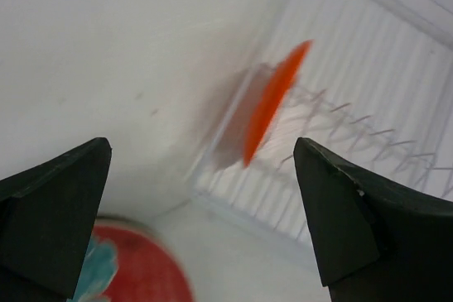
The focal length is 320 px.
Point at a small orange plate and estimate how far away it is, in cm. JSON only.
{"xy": [281, 82], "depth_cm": 28.3}
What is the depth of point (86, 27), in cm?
39.1
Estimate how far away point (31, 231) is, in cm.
8.6
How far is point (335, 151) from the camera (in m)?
0.43
